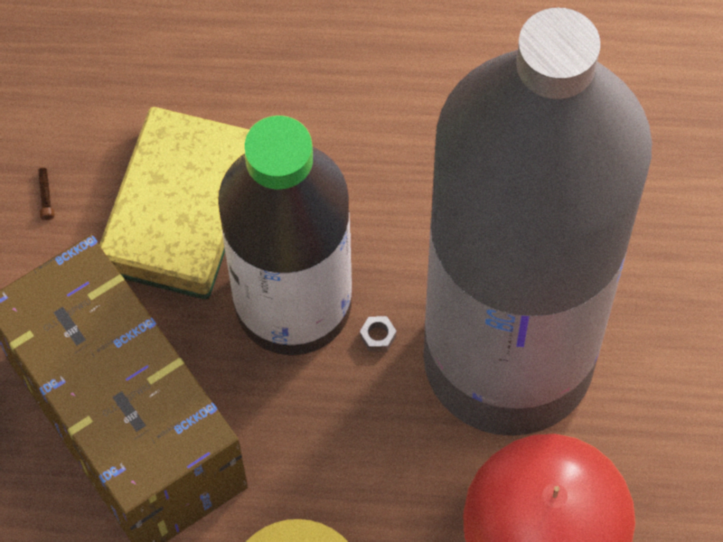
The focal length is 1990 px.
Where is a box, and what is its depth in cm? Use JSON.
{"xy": [118, 395], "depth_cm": 93.4}
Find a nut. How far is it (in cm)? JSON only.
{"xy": [374, 324], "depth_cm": 102.3}
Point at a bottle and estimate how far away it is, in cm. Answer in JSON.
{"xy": [530, 226], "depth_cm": 78.7}
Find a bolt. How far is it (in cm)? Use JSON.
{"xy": [45, 195], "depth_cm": 105.3}
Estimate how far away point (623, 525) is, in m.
0.921
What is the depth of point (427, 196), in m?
1.058
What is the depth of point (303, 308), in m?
0.968
